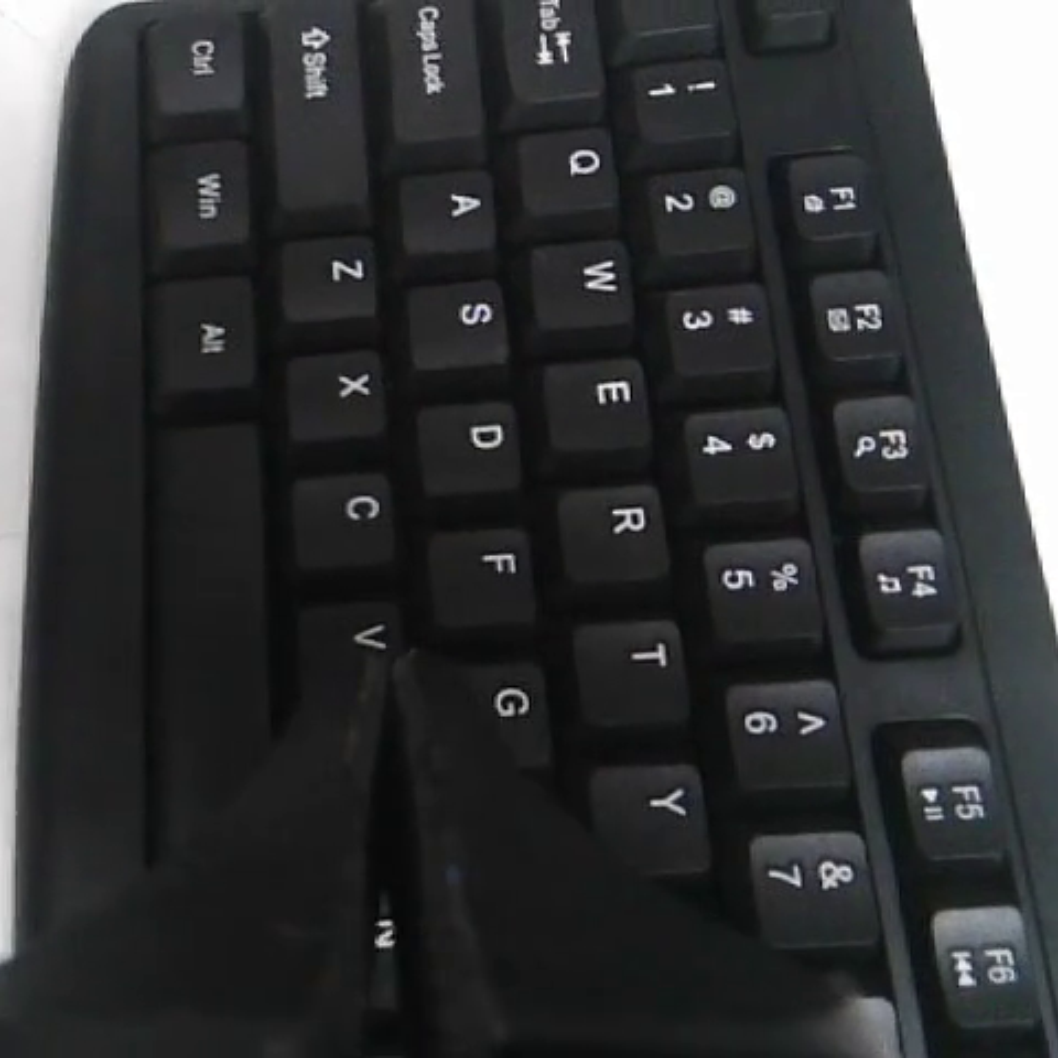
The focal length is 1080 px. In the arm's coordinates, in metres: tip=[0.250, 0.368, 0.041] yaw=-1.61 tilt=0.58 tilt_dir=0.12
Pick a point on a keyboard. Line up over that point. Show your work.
Keyboard: at (534, 340)
Spot straight below the gripper: (398, 780)
Gap right in the image ≈ 0.020 m
Gap up in the image ≈ 0.063 m
Image right, in the arm's axes = (cos(yaw), sin(yaw)) = (cos(-1.61), sin(-1.61)) = (-0.039, -0.999)
Image up, in the arm's axes = (-sin(yaw), cos(yaw)) = (0.999, -0.039)
Move = gap right * image right + gap up * image up = 0.020 * (-0.039, -0.999) + 0.063 * (0.999, -0.039) = (0.062, -0.022) m
Goal = tip + move = (0.250, 0.368) + (0.062, -0.022) = (0.312, 0.346) m
Length of the move = sqrt(0.062^2 + (-0.022)^2) = 0.066 m
Lined up to begin with (within 0.02 m)? 0.066 >= 0.02, so no
